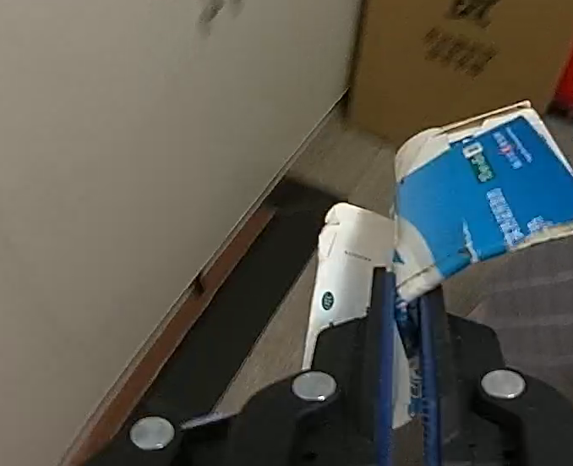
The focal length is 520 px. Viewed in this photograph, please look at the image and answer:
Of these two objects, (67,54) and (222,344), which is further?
(222,344)

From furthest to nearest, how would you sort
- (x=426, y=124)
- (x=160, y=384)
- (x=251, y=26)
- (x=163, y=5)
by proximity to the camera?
(x=426, y=124), (x=160, y=384), (x=251, y=26), (x=163, y=5)

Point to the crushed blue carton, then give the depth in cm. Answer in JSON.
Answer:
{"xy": [488, 195], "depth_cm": 11.1}

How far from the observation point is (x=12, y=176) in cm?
43.1

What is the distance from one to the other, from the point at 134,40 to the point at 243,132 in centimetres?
34.8

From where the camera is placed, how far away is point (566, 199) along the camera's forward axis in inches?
3.94

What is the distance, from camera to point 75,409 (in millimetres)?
681

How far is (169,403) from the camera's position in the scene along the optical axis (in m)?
0.824

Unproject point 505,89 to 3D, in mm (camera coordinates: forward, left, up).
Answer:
(984, -454, 297)

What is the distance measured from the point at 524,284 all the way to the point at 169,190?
18.58 inches

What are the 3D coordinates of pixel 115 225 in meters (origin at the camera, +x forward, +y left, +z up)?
(0.620, 0.213, 0.004)

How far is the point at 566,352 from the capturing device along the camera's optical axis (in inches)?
15.39

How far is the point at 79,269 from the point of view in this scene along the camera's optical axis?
587 millimetres

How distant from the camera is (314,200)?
1114 millimetres

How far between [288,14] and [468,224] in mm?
752

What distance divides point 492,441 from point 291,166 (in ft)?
3.595

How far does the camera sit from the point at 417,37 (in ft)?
3.292

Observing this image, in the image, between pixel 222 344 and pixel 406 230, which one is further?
pixel 222 344
